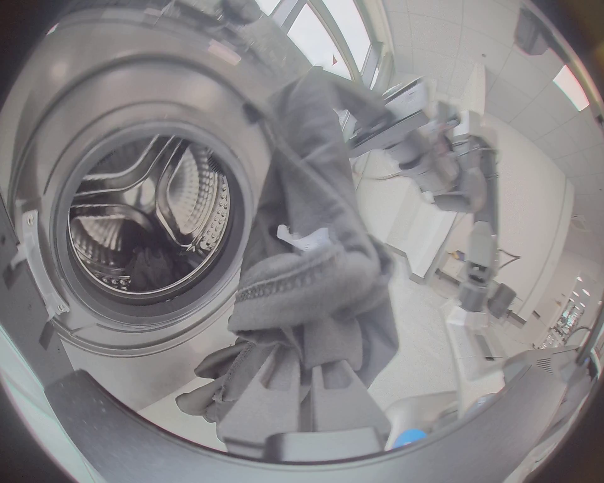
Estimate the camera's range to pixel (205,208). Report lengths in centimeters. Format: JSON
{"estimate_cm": 51.0}
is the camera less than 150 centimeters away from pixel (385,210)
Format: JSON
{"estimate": false}
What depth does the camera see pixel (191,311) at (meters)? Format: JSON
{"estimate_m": 0.270}
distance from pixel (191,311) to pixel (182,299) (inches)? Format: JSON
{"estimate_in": 1.2}
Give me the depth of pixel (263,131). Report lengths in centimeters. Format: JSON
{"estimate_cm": 23.7}
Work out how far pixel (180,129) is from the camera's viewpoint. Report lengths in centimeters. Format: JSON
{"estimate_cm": 13.9}
